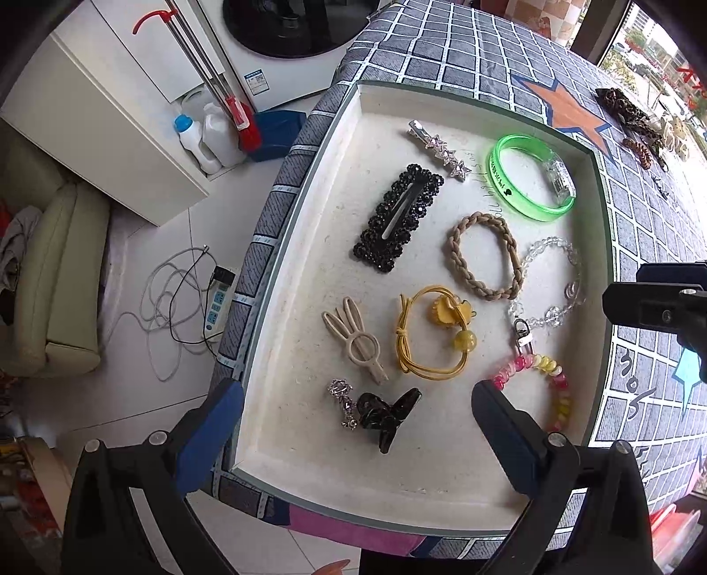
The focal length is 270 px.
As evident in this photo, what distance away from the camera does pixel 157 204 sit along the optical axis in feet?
2.453

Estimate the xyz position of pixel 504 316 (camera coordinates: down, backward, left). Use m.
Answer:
(0.009, -0.156, -0.095)

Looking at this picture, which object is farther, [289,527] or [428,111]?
[428,111]

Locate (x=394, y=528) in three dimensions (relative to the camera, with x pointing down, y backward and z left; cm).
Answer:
(12.6, -11.3, -2.2)

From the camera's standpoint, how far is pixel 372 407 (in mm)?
144

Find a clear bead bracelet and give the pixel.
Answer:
(548,283)

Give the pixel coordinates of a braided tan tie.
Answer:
[481, 254]

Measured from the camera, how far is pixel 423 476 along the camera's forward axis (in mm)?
145

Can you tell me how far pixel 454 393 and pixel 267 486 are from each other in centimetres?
12.5

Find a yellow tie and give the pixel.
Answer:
[433,332]

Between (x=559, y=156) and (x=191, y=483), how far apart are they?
308 mm

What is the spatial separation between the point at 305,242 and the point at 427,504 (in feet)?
0.631

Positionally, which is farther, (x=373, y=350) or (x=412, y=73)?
(x=412, y=73)

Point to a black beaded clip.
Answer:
(397, 217)

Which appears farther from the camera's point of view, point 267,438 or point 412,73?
point 412,73

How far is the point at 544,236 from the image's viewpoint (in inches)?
6.38

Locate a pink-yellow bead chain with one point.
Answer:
(552, 376)

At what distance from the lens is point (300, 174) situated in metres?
0.190

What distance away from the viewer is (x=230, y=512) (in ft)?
2.174

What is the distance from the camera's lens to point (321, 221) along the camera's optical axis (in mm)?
181

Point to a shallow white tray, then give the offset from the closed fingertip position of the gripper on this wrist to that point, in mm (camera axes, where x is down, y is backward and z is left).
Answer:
(309, 212), offset (-91, -34, 30)

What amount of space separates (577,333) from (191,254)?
3.316 feet

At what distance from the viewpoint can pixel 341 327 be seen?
6.46 inches
